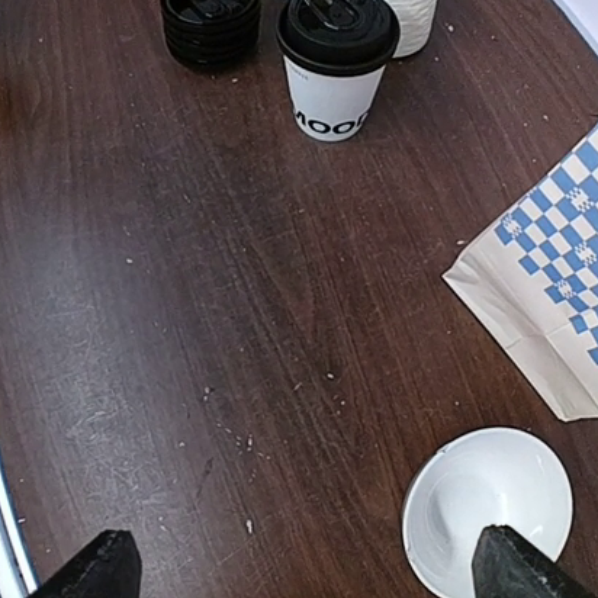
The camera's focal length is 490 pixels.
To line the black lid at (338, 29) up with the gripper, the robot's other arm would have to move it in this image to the left.
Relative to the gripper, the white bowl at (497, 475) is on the right.
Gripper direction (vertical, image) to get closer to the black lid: up.
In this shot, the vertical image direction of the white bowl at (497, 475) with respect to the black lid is down.
